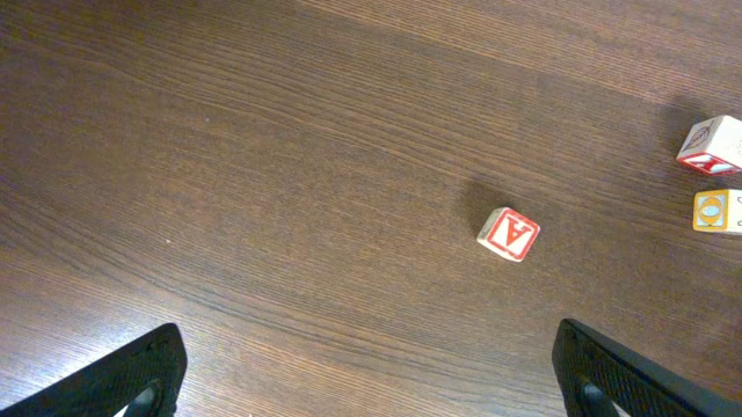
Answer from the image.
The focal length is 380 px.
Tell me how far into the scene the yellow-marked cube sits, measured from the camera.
27.2 centimetres
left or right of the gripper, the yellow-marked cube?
right
